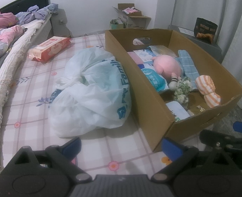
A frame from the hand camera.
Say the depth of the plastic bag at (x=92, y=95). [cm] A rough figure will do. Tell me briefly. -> Approximately 21 cm.
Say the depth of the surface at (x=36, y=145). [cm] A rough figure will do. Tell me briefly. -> Approximately 24 cm.
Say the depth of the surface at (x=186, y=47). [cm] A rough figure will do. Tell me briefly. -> Approximately 41 cm.
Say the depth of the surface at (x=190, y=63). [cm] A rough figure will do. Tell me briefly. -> Approximately 38 cm.
